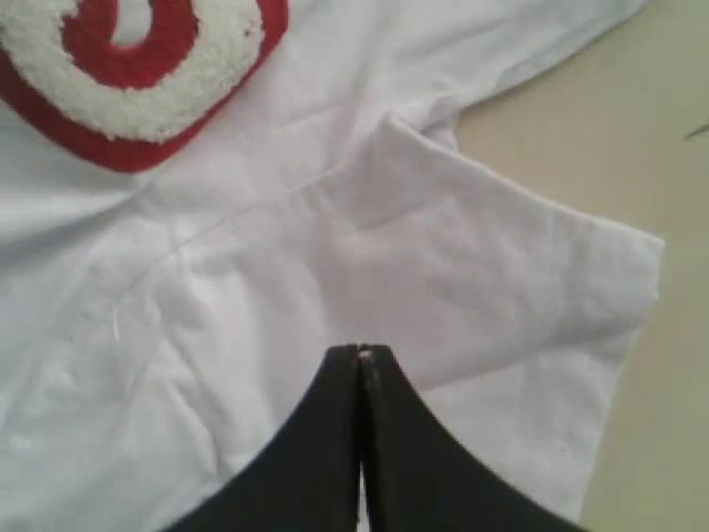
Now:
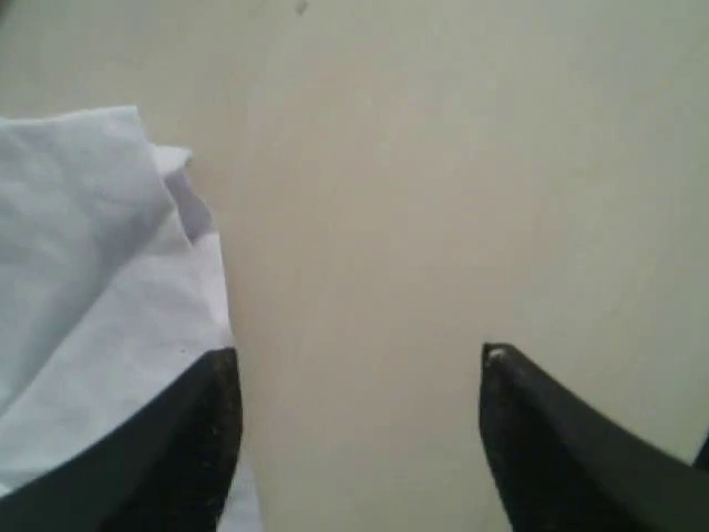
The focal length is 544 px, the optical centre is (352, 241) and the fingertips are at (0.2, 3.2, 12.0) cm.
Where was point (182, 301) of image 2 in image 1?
[587, 402]
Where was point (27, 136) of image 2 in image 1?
[558, 220]
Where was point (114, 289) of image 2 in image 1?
[530, 364]
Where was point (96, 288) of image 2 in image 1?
[518, 357]
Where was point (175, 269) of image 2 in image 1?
[599, 374]
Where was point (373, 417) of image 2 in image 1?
out of view
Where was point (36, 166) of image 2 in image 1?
[546, 246]
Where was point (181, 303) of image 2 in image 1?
[585, 402]
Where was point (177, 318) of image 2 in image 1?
[573, 413]
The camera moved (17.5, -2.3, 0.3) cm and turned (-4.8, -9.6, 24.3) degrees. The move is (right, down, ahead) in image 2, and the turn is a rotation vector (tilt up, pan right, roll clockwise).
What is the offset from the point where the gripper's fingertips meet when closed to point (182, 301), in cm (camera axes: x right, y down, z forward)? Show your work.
In image 1: (587, 402)
Lens distortion: small
With the camera's turn undone = (587, 402) rotated by (4.8, 9.6, -24.3) degrees = (740, 229)
Shift in x = 740 - 182 = 558 px
Pixels from centre = 740 - 352 = 388 px
Depth = (focal length * move right - pixels from centre * move ahead) / shift = (544 * 17.5 - 388 * 0.3) / 558 = (9520 - 116.4) / 558 = 9403.6 / 558 = 16.9 cm
Right of the camera = (x - centre x) * depth / focal length = (182 - 352) * 16.9 / 544 = -5.3 cm
Down from the camera = (y - centre y) * depth / focal length = (301 - 241) * 16.9 / 544 = 1.9 cm
From the fingertips = (right, down, depth) - fingertips = (-5.3, 1.9, 16.9) - (0.2, 3.2, 12.0) = (-5.5, -1.3, 4.9) cm
Would closing now pinch that exact spot? no
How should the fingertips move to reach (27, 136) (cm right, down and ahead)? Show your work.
In image 1: (558, 220)
Lens distortion: small
With the camera's turn undone = (558, 220) rotated by (4.8, 9.6, -24.3) degrees = (631, 60)
Shift in x = 631 - 27 = 604 px
Pixels from centre = 631 - 352 = 279 px
Depth = (focal length * move right - pixels from centre * move ahead) / shift = (544 * 17.5 - 279 * 0.3) / 604 = (9520 - 83.7) / 604 = 9436.3 / 604 = 15.6 cm
Right of the camera = (x - centre x) * depth / focal length = (27 - 352) * 15.6 / 544 = -9.3 cm
Down from the camera = (y - centre y) * depth / focal length = (136 - 241) * 15.6 / 544 = -3.0 cm
From the fingertips = (right, down, depth) - fingertips = (-9.3, -3.0, 15.6) - (0.2, 3.2, 12.0) = (-9.5, -6.2, 3.6) cm
Would closing now pinch that exact spot? no
